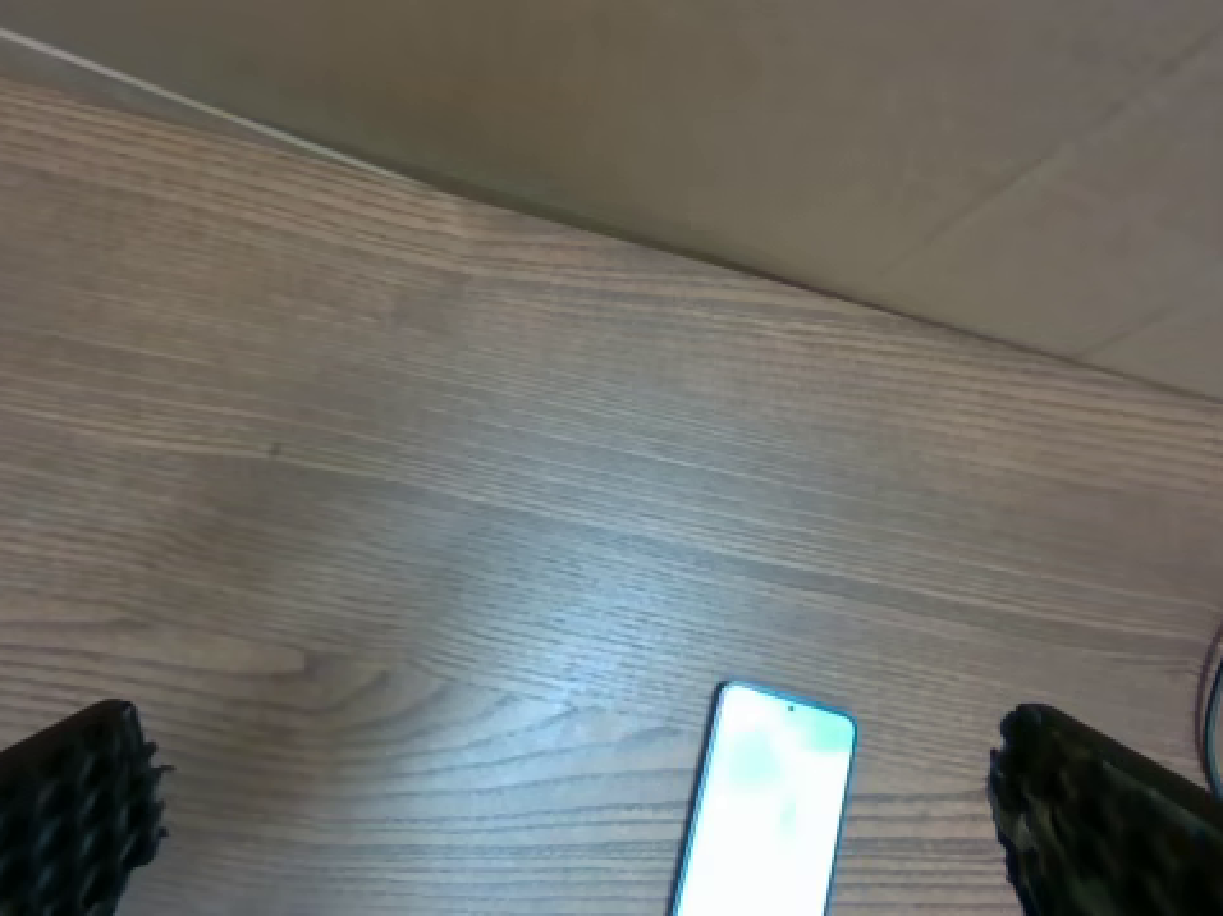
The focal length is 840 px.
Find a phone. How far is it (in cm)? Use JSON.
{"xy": [773, 779], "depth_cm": 41.0}
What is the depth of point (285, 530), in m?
0.403
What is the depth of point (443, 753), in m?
0.393
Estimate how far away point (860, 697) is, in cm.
43.6
